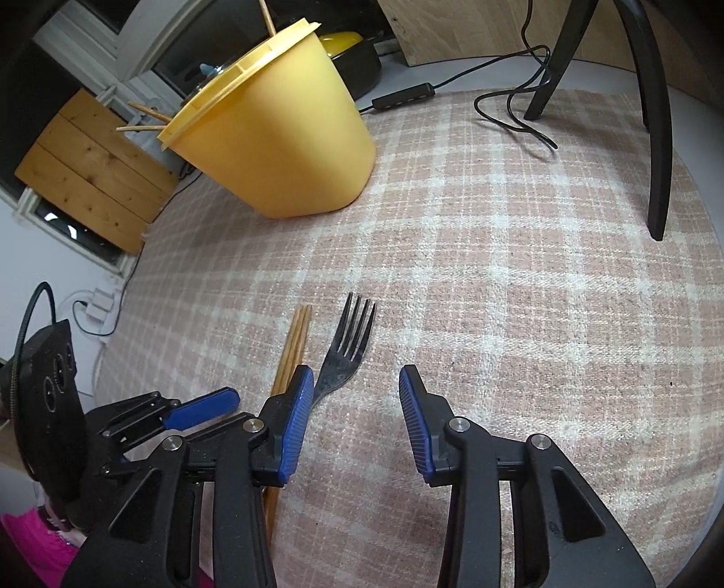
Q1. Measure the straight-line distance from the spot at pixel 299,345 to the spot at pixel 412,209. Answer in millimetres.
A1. ~122 mm

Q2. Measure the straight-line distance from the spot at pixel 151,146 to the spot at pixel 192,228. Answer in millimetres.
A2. ~412 mm

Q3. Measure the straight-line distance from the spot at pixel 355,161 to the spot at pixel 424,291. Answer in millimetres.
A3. ~114 mm

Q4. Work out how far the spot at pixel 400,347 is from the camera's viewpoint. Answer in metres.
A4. ~0.154 m

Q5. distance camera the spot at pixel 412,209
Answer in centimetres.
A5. ~18.7 cm

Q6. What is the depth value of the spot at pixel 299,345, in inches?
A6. ~7.2 in

